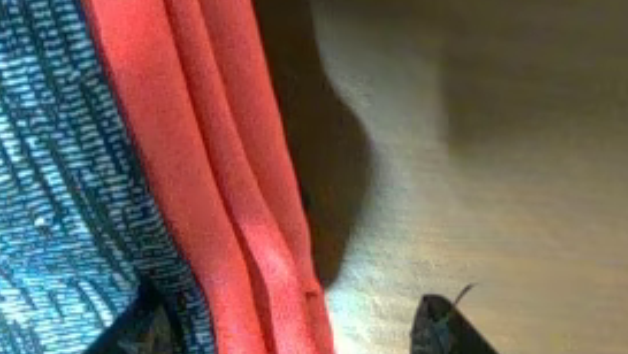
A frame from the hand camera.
Estimate how far from the lens the point at (571, 166) is. Reply in plain English.

Somewhere near 0.123 m.

How far is the point at (438, 127) to the point at (429, 162)? Reply in plain English.

Around 0.006 m, point to point.

Along the viewing direction, how far away is the point at (56, 28)? Reply in plain English.

I'd estimate 0.101 m.

Tell me how far into the scene the point at (429, 162) sits, measured from the camera. Reply in plain English.

That's 0.122 m.

What's the camera's distance to the point at (12, 237)? Reply in plain English.

Close to 0.115 m.

The point at (83, 10) from the point at (56, 28), distance? Reply in plain English.

About 0.005 m, straight-line.

Can you estimate how far the point at (491, 219) is from the point at (571, 166)? Reply in plain English.

Around 0.016 m.

Determine whether the point at (83, 10) is positioned farther from the camera than the point at (491, 219).

no

